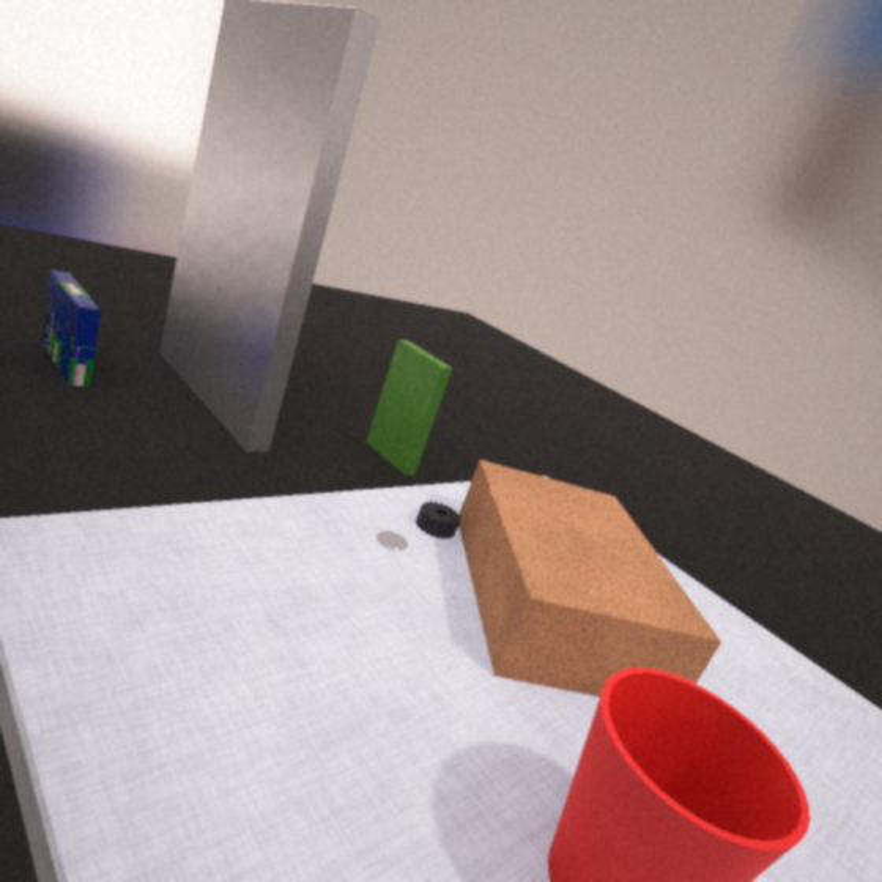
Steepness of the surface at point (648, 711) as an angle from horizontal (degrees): 82°
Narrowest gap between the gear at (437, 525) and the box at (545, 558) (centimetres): 0.4 centimeters
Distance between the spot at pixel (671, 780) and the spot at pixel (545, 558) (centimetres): 14.7 centimeters
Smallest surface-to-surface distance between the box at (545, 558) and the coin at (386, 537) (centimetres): 4.8 centimeters
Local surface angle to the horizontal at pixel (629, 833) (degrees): 82°
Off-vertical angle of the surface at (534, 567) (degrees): 90°
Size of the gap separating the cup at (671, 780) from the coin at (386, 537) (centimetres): 21.5 centimeters
